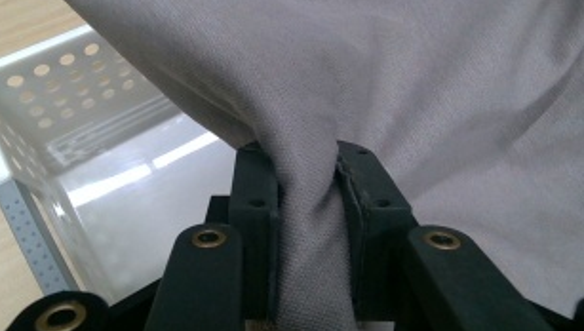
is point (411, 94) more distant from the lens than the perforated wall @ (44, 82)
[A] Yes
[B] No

B

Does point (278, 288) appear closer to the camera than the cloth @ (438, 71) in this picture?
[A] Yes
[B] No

A

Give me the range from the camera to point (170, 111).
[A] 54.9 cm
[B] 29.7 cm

B

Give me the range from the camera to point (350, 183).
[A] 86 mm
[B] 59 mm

A

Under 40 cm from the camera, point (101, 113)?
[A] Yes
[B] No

A

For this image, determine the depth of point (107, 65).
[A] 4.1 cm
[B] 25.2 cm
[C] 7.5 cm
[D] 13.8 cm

B

